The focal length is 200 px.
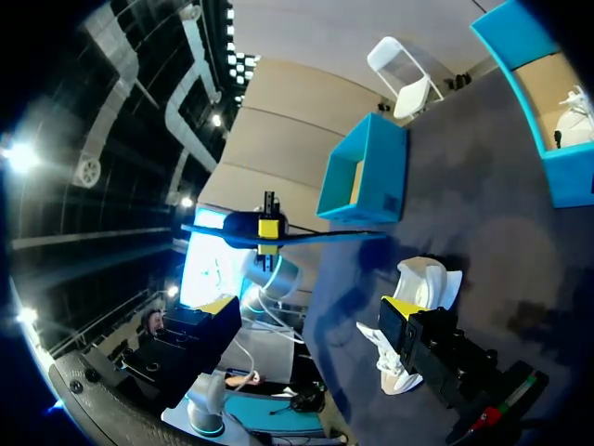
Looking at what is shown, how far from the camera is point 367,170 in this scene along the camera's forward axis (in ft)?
1.537

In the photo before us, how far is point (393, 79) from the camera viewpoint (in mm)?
1205

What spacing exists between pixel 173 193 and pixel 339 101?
4.747 metres

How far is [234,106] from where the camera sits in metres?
4.634

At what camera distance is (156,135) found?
3073mm

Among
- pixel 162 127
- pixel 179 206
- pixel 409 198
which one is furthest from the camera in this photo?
pixel 179 206

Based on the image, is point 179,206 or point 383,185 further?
point 179,206

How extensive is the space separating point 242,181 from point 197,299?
1.406 meters

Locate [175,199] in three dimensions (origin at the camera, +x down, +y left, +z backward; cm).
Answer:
(-82.3, 378.8, -452.8)

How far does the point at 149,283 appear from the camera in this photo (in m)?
4.032

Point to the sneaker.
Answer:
[422, 280]

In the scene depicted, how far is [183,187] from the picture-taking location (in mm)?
4736

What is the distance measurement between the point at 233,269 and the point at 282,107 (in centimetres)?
206.3

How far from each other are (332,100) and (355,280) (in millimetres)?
2488

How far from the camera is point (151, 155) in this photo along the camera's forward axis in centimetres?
319.8

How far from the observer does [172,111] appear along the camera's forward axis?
316.4cm

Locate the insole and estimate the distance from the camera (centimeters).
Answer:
(279, 238), 25.1 centimeters

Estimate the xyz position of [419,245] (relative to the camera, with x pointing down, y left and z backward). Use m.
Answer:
(0.039, -0.250, -0.397)

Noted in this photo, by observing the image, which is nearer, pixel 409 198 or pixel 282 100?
pixel 409 198
